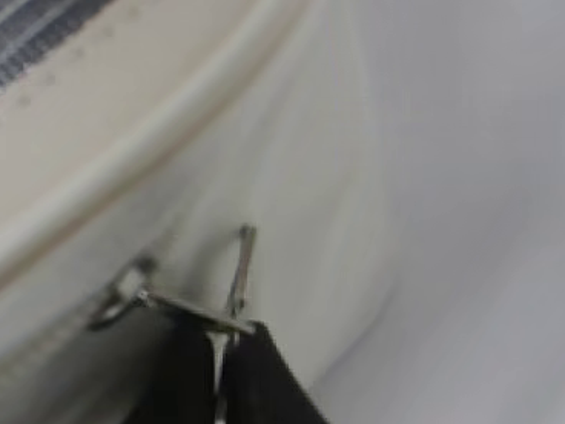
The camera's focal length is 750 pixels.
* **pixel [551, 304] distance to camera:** 0.18 meters.
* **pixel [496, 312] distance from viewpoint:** 0.19 meters.
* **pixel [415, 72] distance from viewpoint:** 0.20 meters.
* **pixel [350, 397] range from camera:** 0.19 meters.
